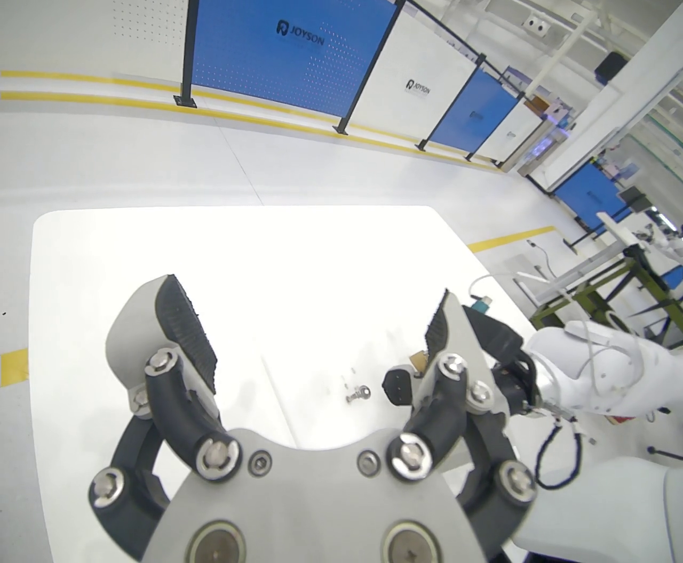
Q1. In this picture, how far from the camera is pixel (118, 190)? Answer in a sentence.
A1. From the viewpoint of this photo, pixel (118, 190) is 3.7 feet away.

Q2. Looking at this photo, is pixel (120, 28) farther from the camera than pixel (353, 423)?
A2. Yes

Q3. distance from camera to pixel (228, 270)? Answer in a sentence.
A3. Relative to the camera, pixel (228, 270) sits at a depth of 1.4 feet.

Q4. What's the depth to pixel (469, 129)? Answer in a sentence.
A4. In this image, the depth of pixel (469, 129) is roughly 11.6 feet.

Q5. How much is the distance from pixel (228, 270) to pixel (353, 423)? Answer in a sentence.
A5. Pixel (353, 423) lies at a distance from pixel (228, 270) of about 1.0 feet.

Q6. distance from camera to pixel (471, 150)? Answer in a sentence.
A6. The distance from the camera to pixel (471, 150) comes out to 13.0 feet.

